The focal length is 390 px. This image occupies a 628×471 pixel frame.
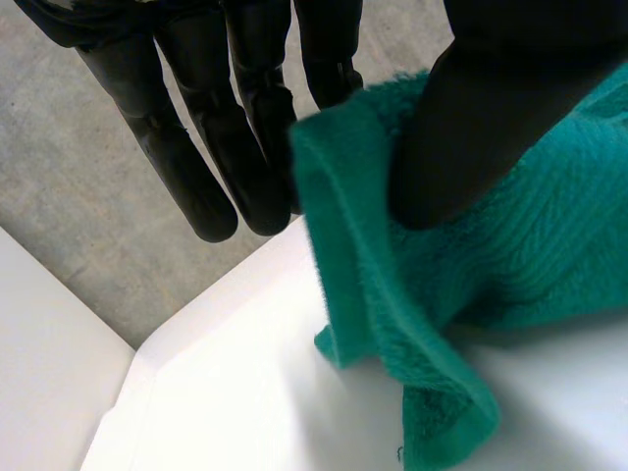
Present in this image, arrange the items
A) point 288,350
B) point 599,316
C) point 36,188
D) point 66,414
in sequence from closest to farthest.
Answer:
point 599,316, point 288,350, point 66,414, point 36,188

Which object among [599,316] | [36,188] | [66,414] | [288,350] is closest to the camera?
[599,316]

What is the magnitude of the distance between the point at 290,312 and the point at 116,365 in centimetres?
30.9

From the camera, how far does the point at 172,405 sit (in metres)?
0.339

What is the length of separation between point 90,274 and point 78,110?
22.4 cm

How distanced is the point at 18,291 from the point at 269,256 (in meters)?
0.302

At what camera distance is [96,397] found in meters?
0.435

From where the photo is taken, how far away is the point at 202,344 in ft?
1.357

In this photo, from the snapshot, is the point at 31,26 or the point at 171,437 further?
the point at 31,26

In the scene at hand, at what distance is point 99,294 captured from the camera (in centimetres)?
55.5

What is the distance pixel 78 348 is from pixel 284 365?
1.087 feet

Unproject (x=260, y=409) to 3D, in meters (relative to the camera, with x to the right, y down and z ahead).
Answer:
(-0.036, 0.114, 0.255)

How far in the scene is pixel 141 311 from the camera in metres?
0.575

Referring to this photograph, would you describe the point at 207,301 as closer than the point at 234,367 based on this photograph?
No

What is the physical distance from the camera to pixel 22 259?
50.0 cm

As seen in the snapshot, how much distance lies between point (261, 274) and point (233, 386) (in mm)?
194

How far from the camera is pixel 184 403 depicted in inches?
12.91

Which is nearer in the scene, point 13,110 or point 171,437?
point 171,437

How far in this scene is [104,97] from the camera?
50.4cm

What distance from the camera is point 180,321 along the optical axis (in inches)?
21.17

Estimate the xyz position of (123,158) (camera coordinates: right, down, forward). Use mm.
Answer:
(-263, -110, 525)

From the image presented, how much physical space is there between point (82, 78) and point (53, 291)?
28.3 cm

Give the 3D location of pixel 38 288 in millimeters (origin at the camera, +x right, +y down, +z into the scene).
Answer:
(-353, 64, 488)
